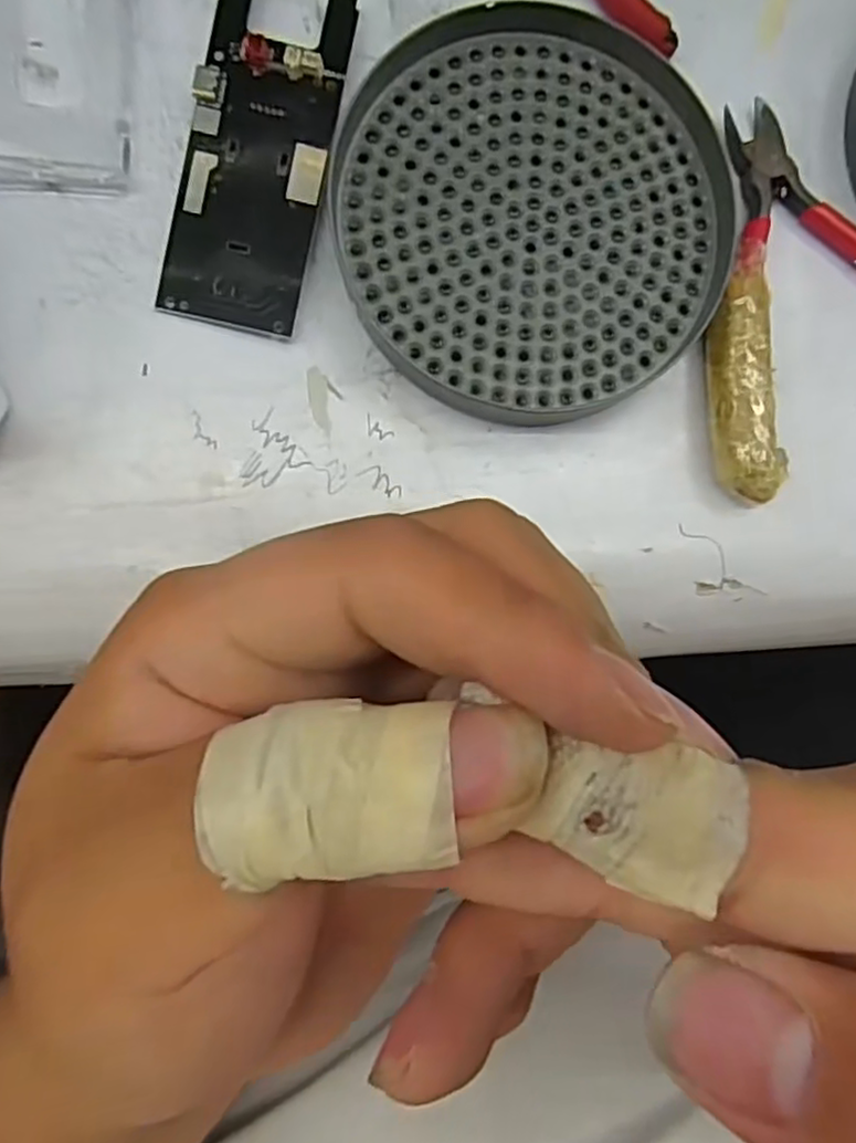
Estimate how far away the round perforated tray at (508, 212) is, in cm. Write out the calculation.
Opposite edges: (531, 1), (531, 426)
True size ≈ 12.6 cm
Size in the image = 426 - 1 = 425 px
Focal length ≈ 720 px
Depth = focal length · true size / size in the image = 720 · 12.6 / 425 = 21.3 cm
